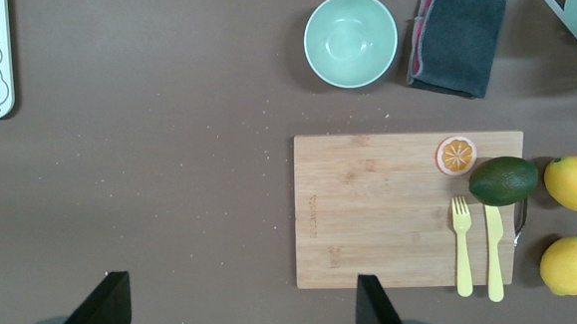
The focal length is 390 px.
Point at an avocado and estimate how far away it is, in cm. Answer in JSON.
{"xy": [503, 180], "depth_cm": 50.0}
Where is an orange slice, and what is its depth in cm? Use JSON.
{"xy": [456, 151], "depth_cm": 54.8}
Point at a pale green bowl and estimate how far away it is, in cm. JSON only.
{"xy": [351, 37], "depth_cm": 52.9}
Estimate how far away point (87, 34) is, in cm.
55.6
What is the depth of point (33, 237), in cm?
61.0
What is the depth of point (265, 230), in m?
0.596
